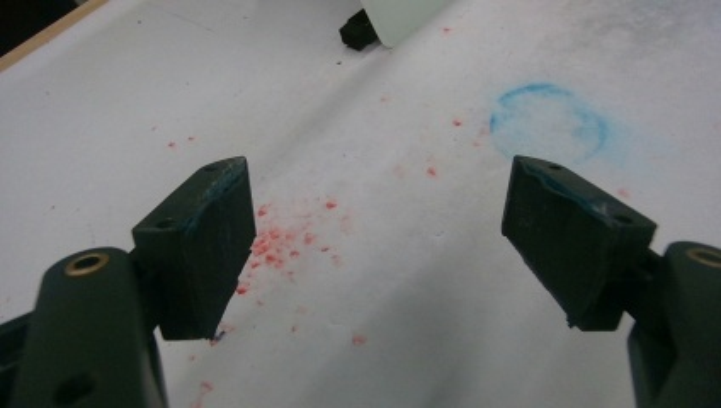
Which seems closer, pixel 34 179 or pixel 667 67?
pixel 667 67

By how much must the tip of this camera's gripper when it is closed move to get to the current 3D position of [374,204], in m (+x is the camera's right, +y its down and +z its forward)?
(0.001, 0.005, 0.051)

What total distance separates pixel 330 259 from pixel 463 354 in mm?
60

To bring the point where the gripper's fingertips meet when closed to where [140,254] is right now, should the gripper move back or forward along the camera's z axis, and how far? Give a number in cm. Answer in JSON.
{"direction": "back", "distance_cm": 3.5}

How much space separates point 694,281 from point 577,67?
140 mm

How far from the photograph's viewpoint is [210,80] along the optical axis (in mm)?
237

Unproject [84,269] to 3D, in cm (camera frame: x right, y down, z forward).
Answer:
(-5.2, 1.2, 6.9)

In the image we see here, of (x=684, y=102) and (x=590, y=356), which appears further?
(x=684, y=102)

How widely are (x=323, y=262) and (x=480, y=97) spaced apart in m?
0.11

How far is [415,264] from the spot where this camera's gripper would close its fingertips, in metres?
0.04

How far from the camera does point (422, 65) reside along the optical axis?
198 mm

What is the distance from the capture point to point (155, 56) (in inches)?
10.60

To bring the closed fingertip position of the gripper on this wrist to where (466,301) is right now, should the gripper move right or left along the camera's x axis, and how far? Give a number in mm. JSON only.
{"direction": "right", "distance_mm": 32}

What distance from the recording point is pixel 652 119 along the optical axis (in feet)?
0.49

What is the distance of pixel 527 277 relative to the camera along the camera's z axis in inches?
5.04

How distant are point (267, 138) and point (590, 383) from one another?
0.559 feet

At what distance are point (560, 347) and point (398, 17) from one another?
181 mm

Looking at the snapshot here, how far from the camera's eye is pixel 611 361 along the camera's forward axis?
11.0cm

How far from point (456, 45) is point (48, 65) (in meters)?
0.33

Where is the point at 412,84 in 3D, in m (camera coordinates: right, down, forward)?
(0.027, -0.063, 0.192)

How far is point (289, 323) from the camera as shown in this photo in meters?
0.14

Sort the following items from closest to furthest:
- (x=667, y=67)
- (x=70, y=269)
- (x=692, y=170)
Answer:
(x=70, y=269) < (x=692, y=170) < (x=667, y=67)

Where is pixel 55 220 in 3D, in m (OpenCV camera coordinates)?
(-0.167, 0.009, 0.199)

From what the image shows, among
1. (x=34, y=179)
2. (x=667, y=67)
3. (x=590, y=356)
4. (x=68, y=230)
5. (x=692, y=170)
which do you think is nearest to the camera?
(x=590, y=356)

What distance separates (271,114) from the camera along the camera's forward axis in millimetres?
205

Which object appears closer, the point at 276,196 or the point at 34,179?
the point at 276,196

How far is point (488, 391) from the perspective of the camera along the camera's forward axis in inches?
4.44
